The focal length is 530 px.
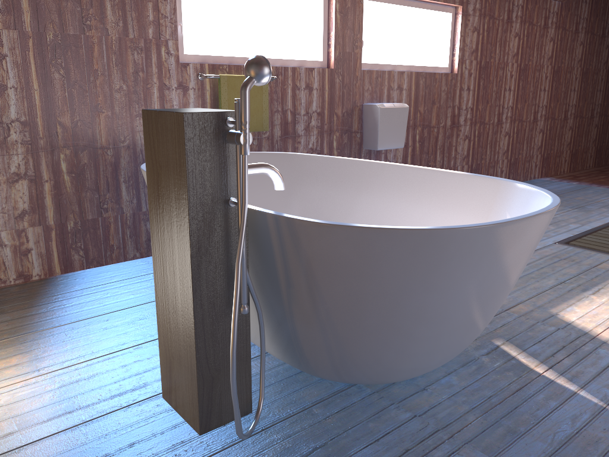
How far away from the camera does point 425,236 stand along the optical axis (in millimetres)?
1416

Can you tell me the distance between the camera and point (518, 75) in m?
5.57

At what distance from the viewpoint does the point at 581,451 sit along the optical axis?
1.53 meters

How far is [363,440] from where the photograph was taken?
62.1 inches

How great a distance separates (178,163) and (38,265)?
6.22ft

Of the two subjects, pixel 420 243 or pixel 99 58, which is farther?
pixel 99 58

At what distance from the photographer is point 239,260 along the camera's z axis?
1.42 m

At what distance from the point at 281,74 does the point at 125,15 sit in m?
1.11

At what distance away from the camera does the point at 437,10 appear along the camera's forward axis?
464cm

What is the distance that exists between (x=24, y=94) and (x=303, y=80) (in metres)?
1.84

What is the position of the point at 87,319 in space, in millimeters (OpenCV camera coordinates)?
(-983, 413, 2386)

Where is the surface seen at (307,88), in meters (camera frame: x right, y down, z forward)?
(0.02, -1.02, 3.83)

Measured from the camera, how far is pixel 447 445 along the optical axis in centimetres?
155

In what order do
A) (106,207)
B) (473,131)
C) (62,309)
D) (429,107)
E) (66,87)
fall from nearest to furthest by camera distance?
(62,309), (66,87), (106,207), (429,107), (473,131)

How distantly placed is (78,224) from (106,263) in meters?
0.29

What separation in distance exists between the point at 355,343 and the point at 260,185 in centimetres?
161

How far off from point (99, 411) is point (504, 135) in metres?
5.05

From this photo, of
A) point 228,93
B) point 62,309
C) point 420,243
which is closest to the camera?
point 420,243

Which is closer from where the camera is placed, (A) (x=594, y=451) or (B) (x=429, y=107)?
(A) (x=594, y=451)

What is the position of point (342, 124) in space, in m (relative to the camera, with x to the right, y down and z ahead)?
(0.30, -0.81, 4.11)

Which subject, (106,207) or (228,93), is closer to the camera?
(106,207)

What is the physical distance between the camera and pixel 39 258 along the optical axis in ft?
9.49

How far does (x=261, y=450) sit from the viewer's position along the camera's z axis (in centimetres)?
153
